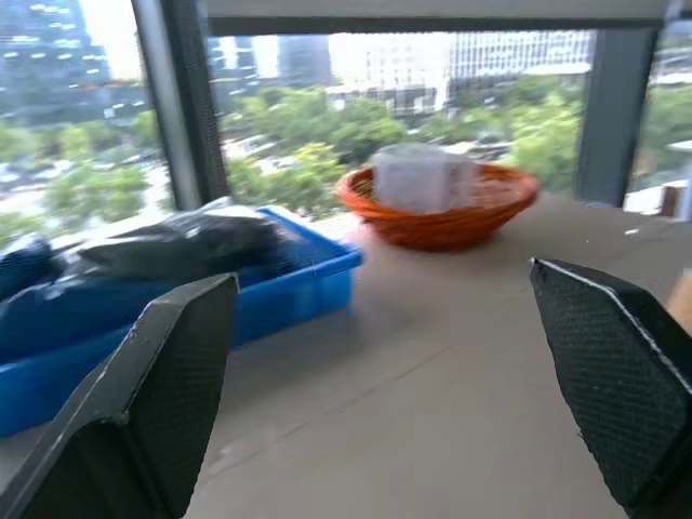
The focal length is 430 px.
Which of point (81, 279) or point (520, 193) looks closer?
point (81, 279)

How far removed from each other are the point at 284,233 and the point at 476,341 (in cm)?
22.0

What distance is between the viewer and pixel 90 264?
14.57 inches

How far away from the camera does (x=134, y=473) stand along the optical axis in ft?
0.20

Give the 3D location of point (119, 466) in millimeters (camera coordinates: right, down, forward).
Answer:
(-31, 28, 58)

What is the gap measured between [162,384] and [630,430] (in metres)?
0.07

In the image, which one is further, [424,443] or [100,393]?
[424,443]

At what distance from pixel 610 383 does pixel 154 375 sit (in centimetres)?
7.5

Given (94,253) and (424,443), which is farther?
(94,253)

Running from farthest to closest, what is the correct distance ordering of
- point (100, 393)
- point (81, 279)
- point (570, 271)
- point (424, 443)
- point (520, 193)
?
point (520, 193) → point (81, 279) → point (424, 443) → point (570, 271) → point (100, 393)

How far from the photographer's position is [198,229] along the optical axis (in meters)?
0.42

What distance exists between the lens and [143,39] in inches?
25.49

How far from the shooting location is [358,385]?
0.35m

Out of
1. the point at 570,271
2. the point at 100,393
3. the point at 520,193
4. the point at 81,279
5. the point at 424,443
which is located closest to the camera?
the point at 100,393

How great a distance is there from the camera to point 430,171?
0.58 metres

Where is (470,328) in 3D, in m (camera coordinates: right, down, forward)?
(0.120, 0.064, 0.409)

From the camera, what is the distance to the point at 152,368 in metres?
0.06

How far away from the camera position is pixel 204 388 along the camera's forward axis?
3.13 inches

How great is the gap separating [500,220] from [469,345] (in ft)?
0.77

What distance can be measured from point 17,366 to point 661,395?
0.37 metres

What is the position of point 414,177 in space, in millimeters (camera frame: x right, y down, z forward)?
(95, -115, 590)

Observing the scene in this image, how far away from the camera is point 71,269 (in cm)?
36.9
